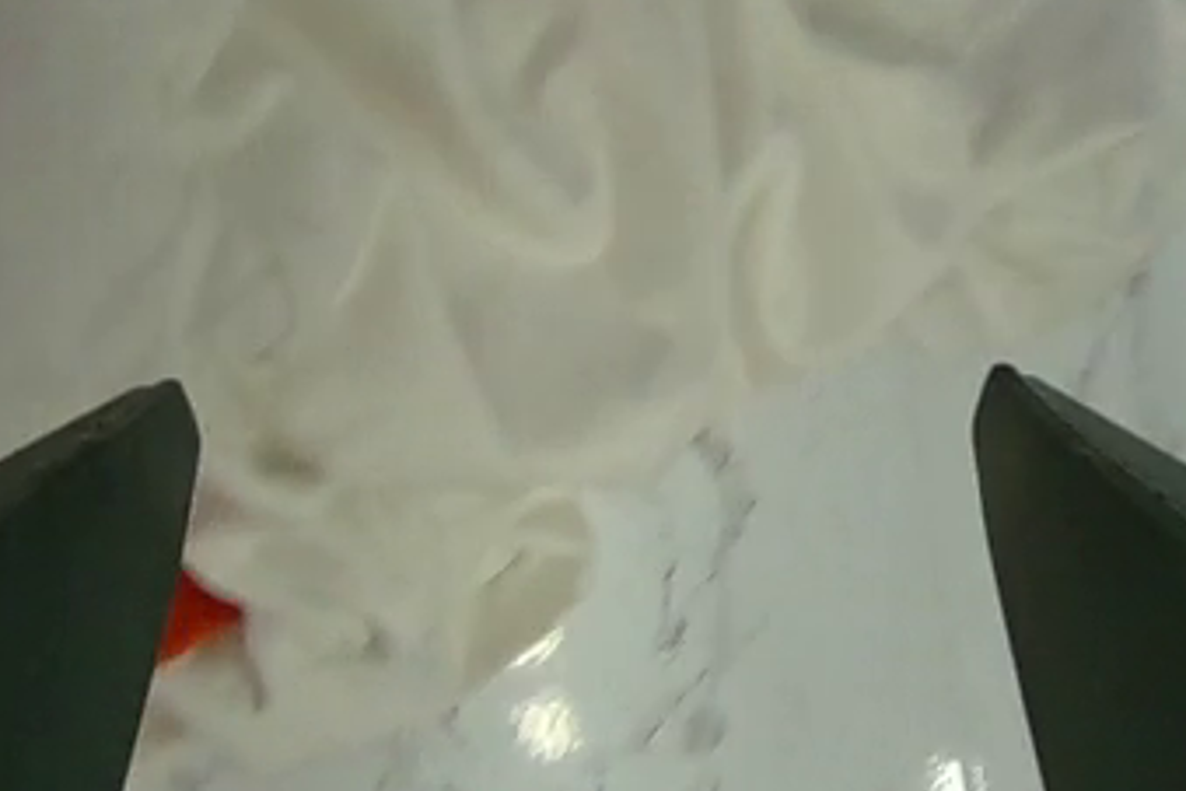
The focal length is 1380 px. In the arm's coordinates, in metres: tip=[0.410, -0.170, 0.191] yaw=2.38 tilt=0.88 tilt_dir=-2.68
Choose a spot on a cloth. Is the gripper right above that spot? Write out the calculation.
Cloth: at (568, 92)
Going straight down, the gripper lands at: (369, 313)
Gap right in the picture: about 0.046 m
Gap up in the picture: about 0.040 m
Picture right, in the arm's axes = (cos(yaw), sin(yaw)) = (cos(2.38), sin(2.38)) = (-0.724, 0.690)
Picture up, in the arm's axes = (-sin(yaw), cos(yaw)) = (-0.690, -0.724)
Move = gap right * picture right + gap up * picture up = 0.046 * (-0.724, 0.690) + 0.040 * (-0.690, -0.724) = (-0.061, 0.003) m
New position = tip + move = (0.410, -0.170) + (-0.061, 0.003) = (0.349, -0.167) m
Length of the move = sqrt((-0.061)^2 + 0.003^2) = 0.061 m
Lined up (within 0.02 m)? 0.061 >= 0.02, so no
